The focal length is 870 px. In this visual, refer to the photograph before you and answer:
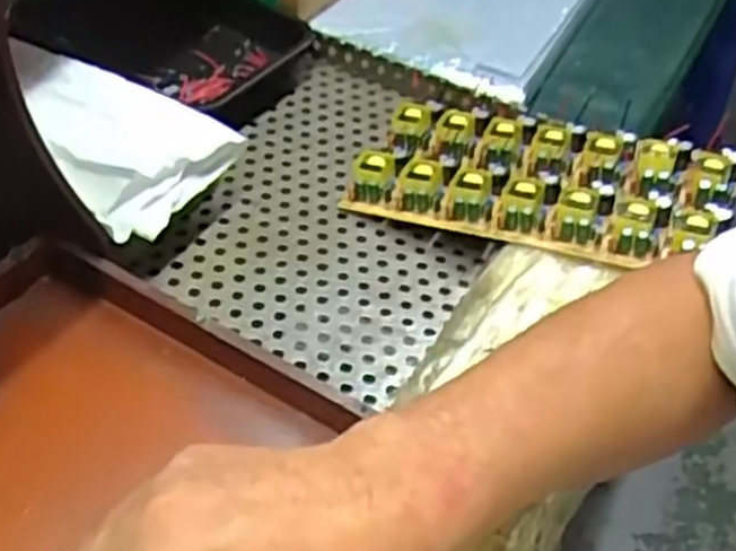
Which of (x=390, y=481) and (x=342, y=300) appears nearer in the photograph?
(x=390, y=481)

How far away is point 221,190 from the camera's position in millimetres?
664

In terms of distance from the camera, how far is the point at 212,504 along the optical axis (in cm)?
29.8

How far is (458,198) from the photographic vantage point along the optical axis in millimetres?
627

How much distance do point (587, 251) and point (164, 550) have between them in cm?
40.0

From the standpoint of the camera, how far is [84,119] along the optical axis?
62.6cm

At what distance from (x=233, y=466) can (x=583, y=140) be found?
1.609 feet

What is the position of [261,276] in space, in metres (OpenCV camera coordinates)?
(-0.073, 0.000, 0.595)

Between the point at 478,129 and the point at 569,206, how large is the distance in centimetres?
15.7

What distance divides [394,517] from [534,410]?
3.28 inches

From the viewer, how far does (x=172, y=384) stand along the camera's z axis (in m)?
0.505

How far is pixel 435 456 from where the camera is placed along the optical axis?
32.3 centimetres

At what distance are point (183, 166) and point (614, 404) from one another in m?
0.339

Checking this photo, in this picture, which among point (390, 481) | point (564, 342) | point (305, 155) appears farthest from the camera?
point (305, 155)

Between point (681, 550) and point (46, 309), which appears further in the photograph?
point (681, 550)

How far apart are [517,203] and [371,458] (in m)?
0.330

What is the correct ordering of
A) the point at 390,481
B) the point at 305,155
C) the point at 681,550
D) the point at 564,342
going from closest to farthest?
the point at 390,481 → the point at 564,342 → the point at 305,155 → the point at 681,550

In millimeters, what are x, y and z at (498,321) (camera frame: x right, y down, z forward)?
(83, 29, 548)

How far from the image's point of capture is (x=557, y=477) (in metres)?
0.372

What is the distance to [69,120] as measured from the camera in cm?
62.8

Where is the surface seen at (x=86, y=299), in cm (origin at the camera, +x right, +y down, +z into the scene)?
(-17.4, 1.5, 53.9)

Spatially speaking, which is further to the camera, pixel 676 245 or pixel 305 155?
pixel 305 155

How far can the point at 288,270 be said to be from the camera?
605 mm
